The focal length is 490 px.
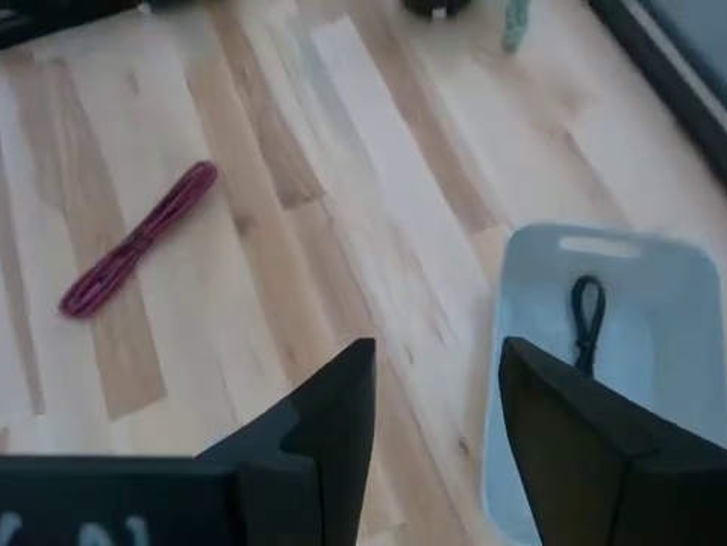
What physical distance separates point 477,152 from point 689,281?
0.661ft

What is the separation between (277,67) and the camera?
48.3cm

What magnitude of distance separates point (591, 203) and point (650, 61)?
16.3 cm

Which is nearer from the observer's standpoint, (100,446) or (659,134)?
(100,446)

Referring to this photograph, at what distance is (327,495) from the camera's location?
0.204 ft

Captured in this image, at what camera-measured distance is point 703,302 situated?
0.995ft

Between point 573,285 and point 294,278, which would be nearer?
point 573,285

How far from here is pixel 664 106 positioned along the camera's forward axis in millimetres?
437

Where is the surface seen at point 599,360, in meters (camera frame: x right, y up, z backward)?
(0.177, -0.065, -0.357)

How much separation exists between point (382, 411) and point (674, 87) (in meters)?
0.39

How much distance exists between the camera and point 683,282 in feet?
1.06

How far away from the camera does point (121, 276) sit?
41.4 centimetres

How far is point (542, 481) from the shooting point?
81 millimetres

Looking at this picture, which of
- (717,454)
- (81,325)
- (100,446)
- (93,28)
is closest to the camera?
(717,454)

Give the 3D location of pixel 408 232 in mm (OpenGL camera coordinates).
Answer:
(38, 34, -412)

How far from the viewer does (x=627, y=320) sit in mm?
363

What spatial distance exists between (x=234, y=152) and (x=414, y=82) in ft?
0.59
